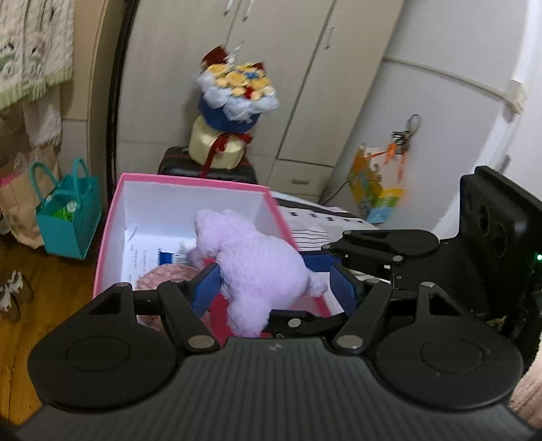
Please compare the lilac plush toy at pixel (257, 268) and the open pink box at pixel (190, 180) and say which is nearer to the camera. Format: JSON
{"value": "lilac plush toy"}
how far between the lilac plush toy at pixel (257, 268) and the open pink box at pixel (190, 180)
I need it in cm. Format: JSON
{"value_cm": 20.7}
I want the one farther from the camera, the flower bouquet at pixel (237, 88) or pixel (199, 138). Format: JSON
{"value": "pixel (199, 138)"}
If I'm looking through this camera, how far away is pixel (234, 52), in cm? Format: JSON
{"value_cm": 75.7}
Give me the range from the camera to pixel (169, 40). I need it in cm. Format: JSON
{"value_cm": 68.0}
